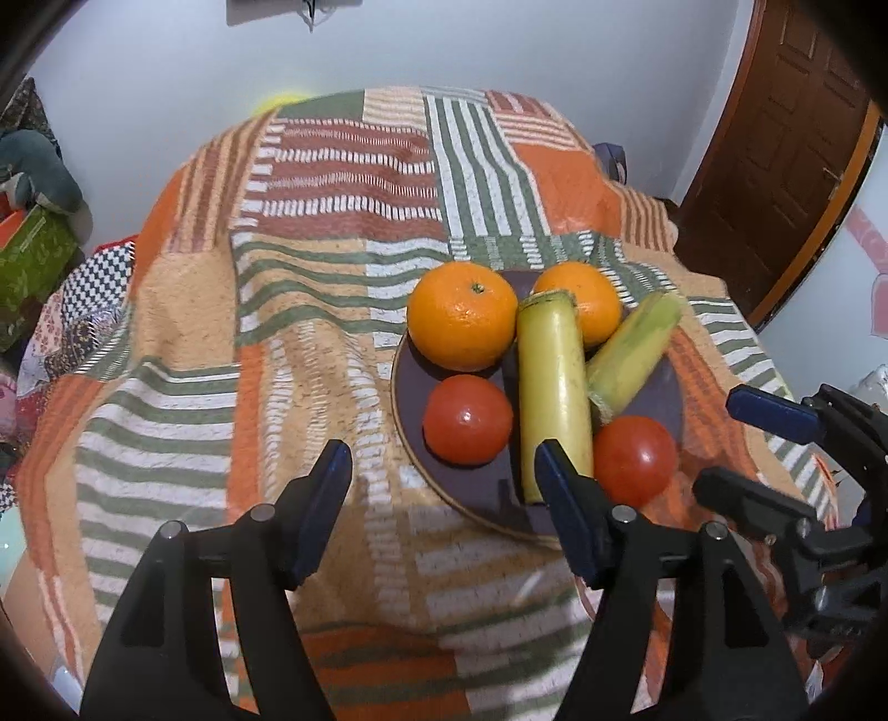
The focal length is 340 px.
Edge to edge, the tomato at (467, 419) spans 4 cm.
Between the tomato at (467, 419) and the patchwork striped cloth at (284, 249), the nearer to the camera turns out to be the tomato.
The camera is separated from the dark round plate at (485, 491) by 16 cm.
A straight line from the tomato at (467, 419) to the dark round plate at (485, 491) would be 4 cm long.
